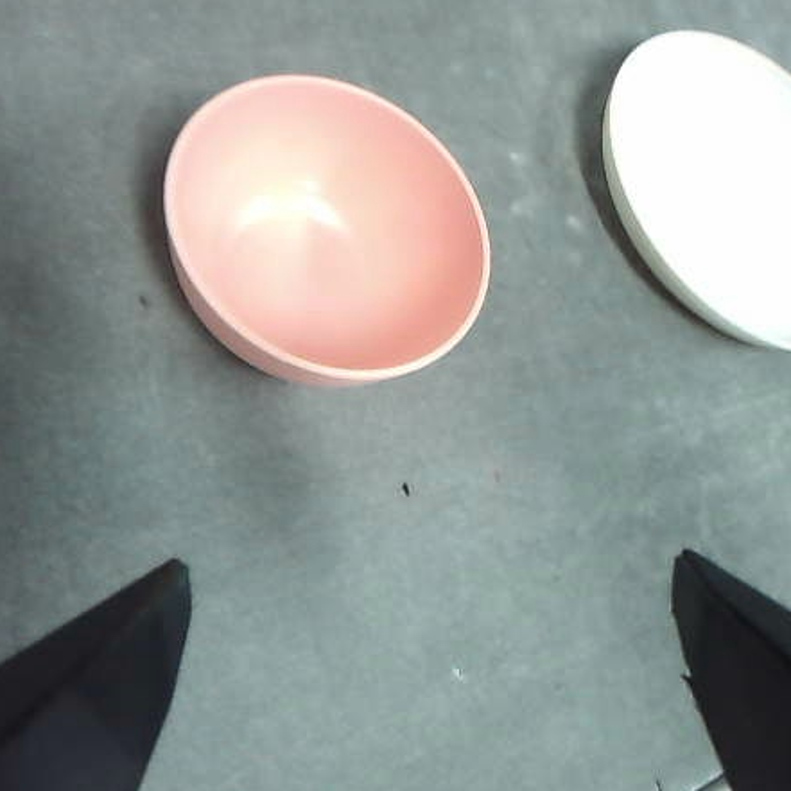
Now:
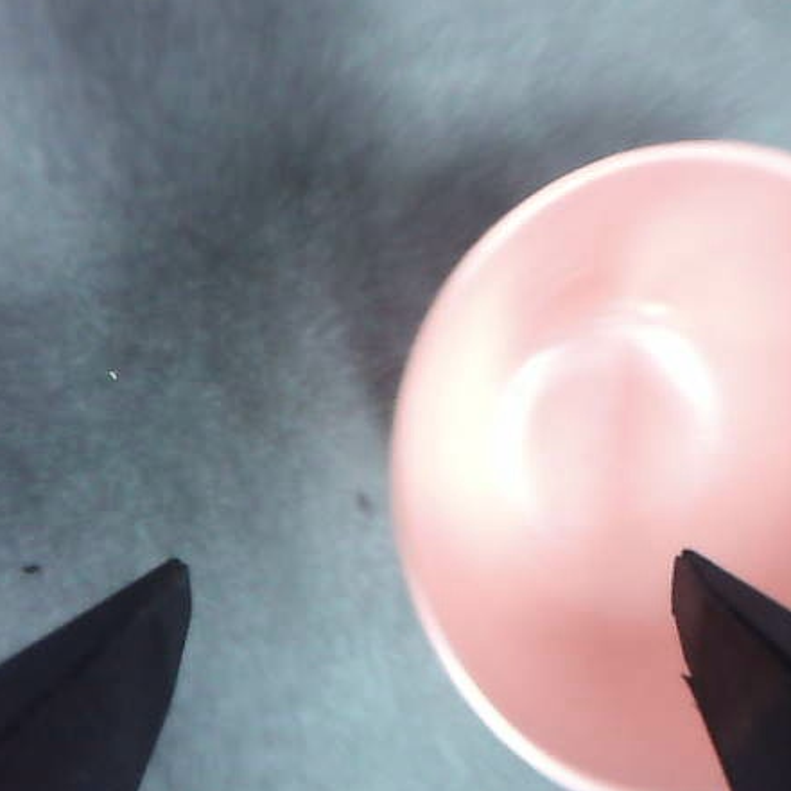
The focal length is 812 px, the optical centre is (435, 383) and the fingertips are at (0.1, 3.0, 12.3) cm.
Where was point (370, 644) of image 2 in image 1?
[147, 383]
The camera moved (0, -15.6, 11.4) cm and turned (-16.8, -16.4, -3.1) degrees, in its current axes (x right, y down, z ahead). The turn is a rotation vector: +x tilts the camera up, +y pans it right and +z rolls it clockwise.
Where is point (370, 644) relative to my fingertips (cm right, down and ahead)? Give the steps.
In image 1: (147, 383)
Lens distortion: small
Without the rotation = (147, 383) rotated by (16.8, 16.4, 3.1) degrees = (392, 134)
Parallax in y = 134 - 644 = -510 px
Pixels from centre = 134 - 383 = -249 px
Depth = (focal length * move down - pixels from centre * move ahead) / parallax = (812 * (-15.6) - (-249) * 11.4) / (-510) = (-12667.2 - (-2838.6)) / (-510) = -9828.6 / (-510) = 19.3 cm
Right of the camera = (x - centre x) * depth / focal length = (370 - 435) * 19.3 / 812 = -1.5 cm
Down from the camera = (y - centre y) * depth / focal length = (644 - 383) * 19.3 / 812 = 6.2 cm
From the fingertips = (right, down, depth) - fingertips = (-1.5, 6.2, 19.3) - (0.1, 3.0, 12.3) = (-1.6, 3.2, 7.0) cm
Would the fingertips close on that exact spot? no
